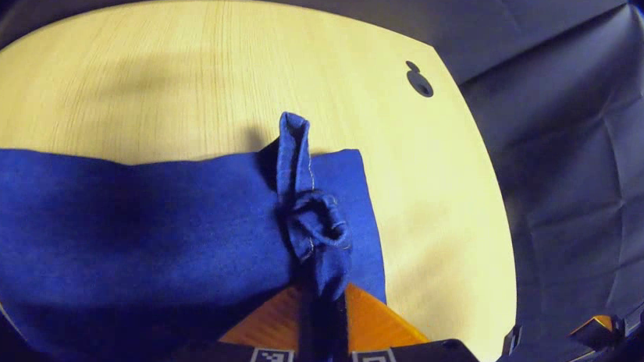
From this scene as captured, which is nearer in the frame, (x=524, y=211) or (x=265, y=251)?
(x=265, y=251)

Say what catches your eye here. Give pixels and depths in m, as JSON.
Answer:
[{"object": "jeans", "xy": [140, 233], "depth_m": 0.102}, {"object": "table", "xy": [179, 69], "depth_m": 0.151}]

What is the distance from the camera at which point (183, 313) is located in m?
0.099

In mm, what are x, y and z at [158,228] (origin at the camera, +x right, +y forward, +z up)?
(-86, 108, -28)

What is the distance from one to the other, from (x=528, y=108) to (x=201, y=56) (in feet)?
2.069

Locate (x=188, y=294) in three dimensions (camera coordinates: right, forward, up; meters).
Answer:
(-0.069, 0.104, -0.067)

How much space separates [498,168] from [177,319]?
71.8cm

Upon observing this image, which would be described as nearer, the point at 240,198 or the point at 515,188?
the point at 240,198

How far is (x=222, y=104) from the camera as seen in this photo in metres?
0.166

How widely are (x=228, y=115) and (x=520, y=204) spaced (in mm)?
720

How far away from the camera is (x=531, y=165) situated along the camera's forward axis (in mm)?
466

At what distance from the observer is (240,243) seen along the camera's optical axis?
0.127 m

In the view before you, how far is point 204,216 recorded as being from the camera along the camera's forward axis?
0.122 metres

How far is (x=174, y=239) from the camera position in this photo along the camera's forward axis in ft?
0.362

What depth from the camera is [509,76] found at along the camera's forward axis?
1.310ft

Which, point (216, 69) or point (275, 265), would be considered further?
point (216, 69)

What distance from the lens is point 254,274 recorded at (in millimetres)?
124

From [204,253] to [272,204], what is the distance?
0.050 metres
